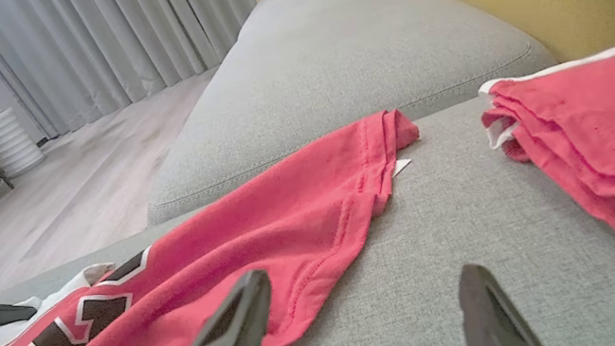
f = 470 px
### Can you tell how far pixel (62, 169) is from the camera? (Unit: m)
Around 2.809 meters.

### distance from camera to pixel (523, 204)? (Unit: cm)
I'd say 21.6 centimeters.

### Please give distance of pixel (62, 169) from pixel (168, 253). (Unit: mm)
Around 2857 millimeters.

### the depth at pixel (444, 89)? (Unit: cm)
It's roughly 53.6 centimeters from the lens.

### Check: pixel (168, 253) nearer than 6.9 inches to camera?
nope

